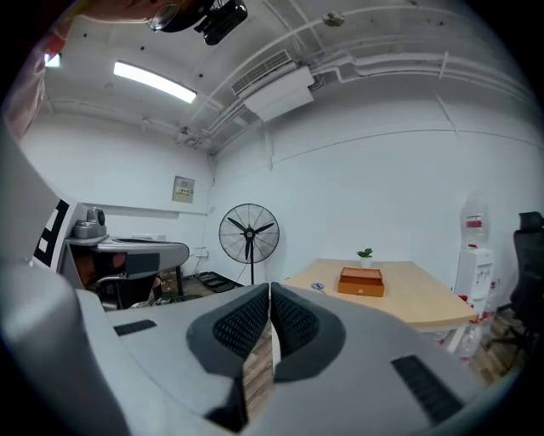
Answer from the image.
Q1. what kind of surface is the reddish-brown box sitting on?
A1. it's sitting on a light wood table top.

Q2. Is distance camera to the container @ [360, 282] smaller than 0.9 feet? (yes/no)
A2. No.

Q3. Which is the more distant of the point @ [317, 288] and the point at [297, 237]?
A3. The point at [297, 237] is the more distant one.

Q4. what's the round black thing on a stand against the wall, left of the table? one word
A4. fan

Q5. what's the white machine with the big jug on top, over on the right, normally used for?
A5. it's used for dispensing drinking water.

